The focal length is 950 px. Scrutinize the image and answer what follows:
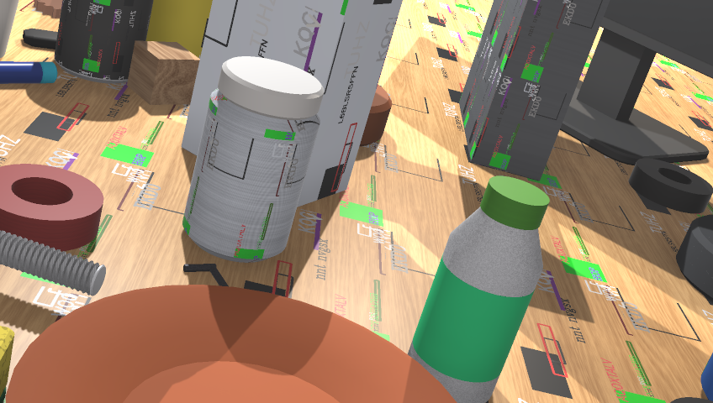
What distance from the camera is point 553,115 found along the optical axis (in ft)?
2.552

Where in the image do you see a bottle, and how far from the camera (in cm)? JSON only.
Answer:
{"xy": [482, 290], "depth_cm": 44.7}

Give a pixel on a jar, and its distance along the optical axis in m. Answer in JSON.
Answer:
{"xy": [252, 159], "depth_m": 0.508}

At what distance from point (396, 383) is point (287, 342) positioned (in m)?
0.056

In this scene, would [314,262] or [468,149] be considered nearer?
[314,262]

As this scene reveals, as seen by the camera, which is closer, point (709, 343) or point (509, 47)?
point (709, 343)

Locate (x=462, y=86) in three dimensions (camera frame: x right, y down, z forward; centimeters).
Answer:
(11.2, -12.2, 100.5)

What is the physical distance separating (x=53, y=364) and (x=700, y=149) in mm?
784

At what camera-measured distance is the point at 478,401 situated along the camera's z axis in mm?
477

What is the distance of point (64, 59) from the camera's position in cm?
72.5

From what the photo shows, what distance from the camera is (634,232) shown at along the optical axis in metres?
0.754

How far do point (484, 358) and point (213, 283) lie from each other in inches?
5.98

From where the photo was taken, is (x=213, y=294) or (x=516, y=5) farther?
(x=516, y=5)

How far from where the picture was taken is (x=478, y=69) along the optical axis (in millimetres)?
879

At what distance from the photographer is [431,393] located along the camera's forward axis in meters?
0.445

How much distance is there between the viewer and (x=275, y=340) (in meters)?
0.462

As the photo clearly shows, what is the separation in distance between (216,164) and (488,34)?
0.432 metres

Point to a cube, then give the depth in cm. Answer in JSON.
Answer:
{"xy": [162, 72], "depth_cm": 71.2}

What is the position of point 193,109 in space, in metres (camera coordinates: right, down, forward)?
(-0.111, -0.063, 0.649)

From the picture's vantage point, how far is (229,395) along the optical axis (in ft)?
1.394
